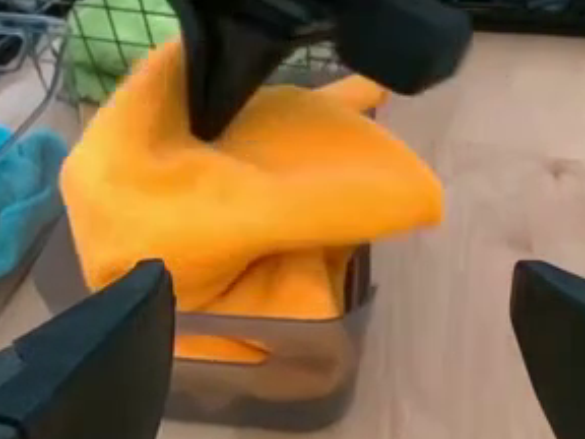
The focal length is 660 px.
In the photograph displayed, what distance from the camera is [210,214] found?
0.887 ft

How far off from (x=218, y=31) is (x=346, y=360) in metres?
0.146

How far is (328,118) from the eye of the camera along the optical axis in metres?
0.301

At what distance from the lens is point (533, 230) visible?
402 millimetres

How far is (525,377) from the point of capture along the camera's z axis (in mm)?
321

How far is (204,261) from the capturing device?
268 millimetres

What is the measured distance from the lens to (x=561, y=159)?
18.02 inches

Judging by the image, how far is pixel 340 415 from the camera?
0.301 m

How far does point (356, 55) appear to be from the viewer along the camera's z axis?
24.0 centimetres

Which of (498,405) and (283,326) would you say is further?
(498,405)

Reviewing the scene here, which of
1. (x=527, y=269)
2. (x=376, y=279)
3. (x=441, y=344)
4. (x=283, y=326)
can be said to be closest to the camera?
(x=527, y=269)

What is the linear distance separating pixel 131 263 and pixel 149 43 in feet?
0.816

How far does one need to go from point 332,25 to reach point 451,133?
10.22 inches

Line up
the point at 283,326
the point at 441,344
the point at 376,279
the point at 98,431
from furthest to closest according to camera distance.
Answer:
1. the point at 376,279
2. the point at 441,344
3. the point at 283,326
4. the point at 98,431

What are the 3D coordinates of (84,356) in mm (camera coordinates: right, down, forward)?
(-23, 15, 72)

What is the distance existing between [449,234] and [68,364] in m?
0.351

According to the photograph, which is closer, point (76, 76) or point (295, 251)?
point (295, 251)

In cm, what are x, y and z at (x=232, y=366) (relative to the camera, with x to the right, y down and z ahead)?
(-2.5, 6.1, 27.7)

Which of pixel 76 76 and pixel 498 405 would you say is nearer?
pixel 498 405

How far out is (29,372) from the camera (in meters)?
0.069

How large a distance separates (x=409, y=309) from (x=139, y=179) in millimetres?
162

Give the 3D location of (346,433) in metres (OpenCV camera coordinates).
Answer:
(0.024, 0.096, 0.300)

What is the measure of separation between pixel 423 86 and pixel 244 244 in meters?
0.093
